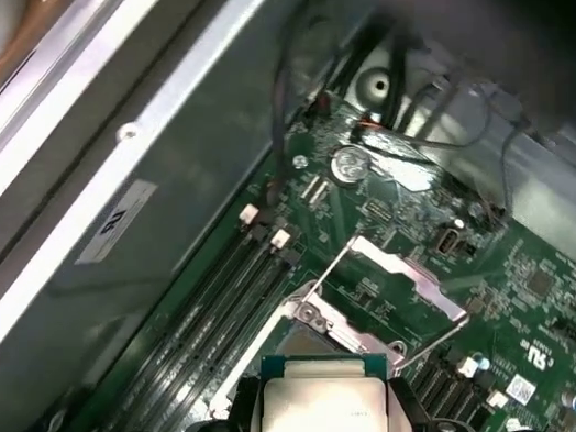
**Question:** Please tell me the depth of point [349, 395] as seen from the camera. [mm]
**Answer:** About 143 millimetres.

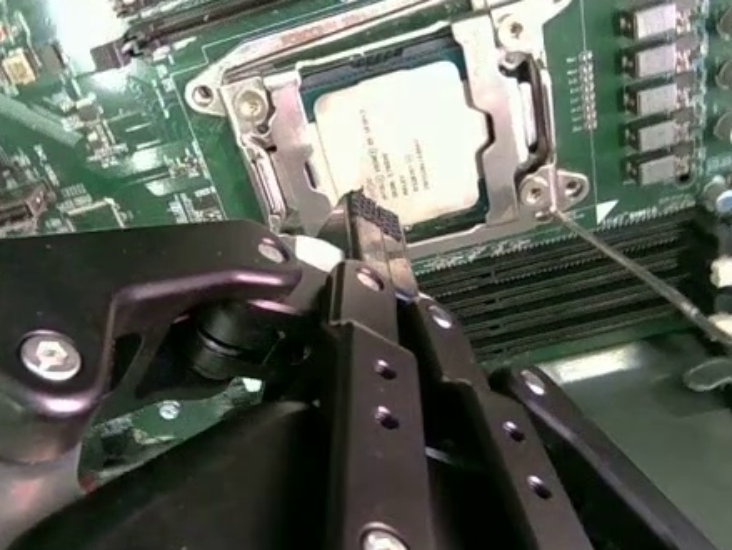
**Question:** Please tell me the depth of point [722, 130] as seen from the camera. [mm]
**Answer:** About 192 millimetres.

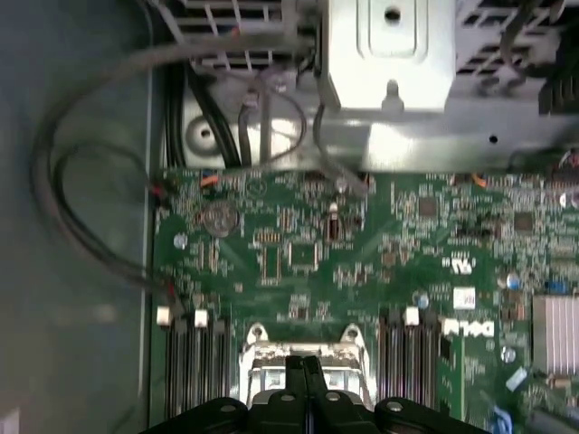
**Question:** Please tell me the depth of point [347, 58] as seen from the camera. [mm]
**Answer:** About 134 millimetres.

